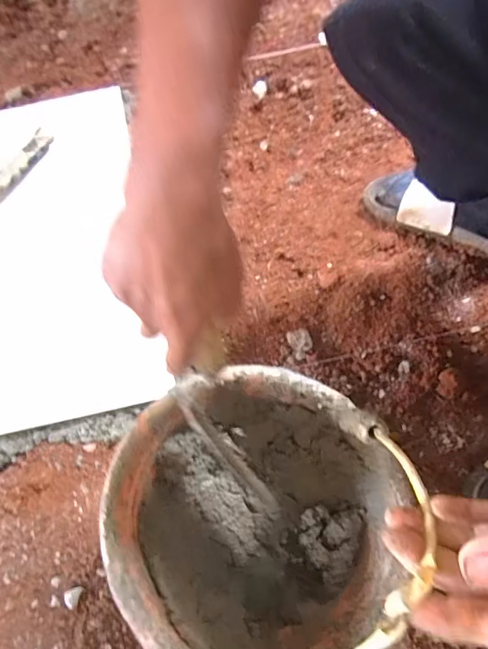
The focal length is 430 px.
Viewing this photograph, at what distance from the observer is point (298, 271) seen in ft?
2.347

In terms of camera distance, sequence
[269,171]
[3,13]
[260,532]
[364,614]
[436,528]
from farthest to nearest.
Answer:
[3,13] > [269,171] > [260,532] > [364,614] > [436,528]

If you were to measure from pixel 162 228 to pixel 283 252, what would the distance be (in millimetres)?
515

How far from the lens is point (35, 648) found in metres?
0.487

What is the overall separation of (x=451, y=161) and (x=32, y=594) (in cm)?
69.3

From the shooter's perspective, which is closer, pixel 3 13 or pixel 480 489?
pixel 480 489

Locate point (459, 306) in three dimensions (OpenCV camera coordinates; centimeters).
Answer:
(32.4, -2.5, 68.4)

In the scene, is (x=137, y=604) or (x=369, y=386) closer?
(x=137, y=604)

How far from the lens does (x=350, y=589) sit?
419mm

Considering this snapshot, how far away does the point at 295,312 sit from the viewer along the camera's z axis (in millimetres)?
679

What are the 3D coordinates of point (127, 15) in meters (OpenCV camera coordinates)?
(-0.249, -0.652, 0.955)

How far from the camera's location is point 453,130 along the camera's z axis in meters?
0.436

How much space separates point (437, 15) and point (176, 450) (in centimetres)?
44.8

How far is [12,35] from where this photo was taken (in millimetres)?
949

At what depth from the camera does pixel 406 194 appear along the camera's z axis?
0.700 m

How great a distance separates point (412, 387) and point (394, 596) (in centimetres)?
46.4

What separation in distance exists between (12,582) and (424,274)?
28.68 inches

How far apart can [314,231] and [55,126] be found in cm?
49.4

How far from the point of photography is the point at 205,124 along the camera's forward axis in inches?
8.06

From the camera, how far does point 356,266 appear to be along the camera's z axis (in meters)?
0.710

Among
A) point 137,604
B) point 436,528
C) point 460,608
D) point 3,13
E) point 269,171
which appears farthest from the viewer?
point 3,13

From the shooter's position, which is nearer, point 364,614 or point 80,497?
point 364,614

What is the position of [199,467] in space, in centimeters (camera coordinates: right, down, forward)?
(-5.0, 16.1, 47.5)
